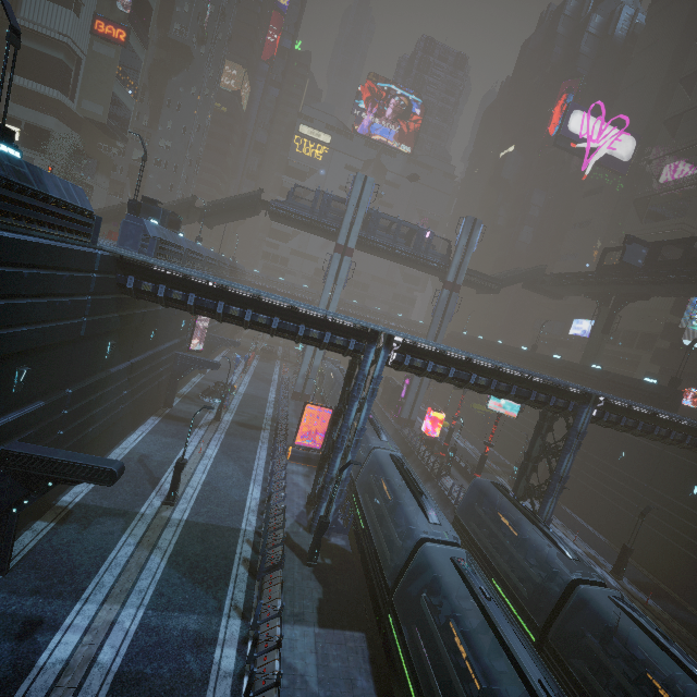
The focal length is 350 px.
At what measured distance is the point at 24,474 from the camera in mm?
11781

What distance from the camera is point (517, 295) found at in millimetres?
75812

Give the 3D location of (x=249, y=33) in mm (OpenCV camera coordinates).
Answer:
(-21971, -70283, 77688)

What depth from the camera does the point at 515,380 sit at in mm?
19734

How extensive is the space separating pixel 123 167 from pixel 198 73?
1866cm

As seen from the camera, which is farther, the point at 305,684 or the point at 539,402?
the point at 539,402

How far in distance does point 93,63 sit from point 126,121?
20.3ft

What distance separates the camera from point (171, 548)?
15789 millimetres

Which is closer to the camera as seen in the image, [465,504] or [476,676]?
[476,676]

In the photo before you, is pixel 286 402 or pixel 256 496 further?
pixel 286 402

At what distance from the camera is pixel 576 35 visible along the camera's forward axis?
72375 millimetres

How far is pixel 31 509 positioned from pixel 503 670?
61.5 ft

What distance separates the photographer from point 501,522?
19.8m

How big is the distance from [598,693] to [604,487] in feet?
74.3

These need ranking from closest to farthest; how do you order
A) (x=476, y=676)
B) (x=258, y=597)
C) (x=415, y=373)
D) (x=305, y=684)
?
(x=476, y=676), (x=305, y=684), (x=258, y=597), (x=415, y=373)

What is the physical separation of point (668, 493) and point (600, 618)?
1893 cm

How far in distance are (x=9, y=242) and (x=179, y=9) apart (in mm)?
62598

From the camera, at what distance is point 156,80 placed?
56.1 meters

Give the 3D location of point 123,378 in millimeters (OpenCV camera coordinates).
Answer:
(-13027, 1735, 20188)

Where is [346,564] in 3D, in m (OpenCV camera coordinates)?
(-0.08, 11.19, 18.05)

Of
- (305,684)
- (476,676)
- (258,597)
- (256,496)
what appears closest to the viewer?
(476,676)

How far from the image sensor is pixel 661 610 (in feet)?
73.4

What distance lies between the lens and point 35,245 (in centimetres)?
1058
